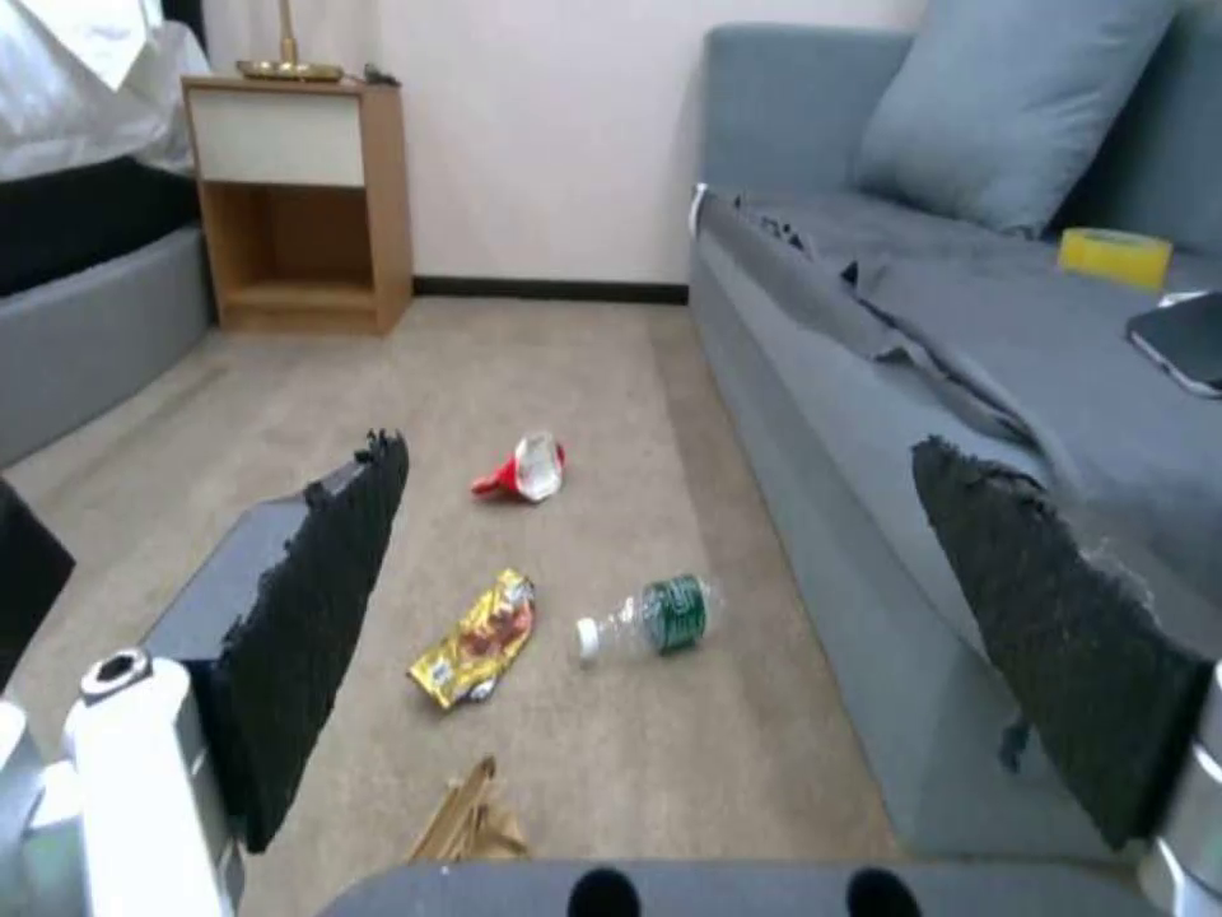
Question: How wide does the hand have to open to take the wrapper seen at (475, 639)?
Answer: Approximately 7.3 centimeters.

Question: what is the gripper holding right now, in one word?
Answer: nothing

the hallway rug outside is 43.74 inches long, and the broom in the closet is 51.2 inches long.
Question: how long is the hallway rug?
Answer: 43.74 inches

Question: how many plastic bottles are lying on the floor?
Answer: just one

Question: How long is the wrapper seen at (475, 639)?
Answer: Approximately 16.8 centimeters.

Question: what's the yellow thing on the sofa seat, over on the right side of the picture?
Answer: it's a roll of yellow tape.

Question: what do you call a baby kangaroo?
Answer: a joey

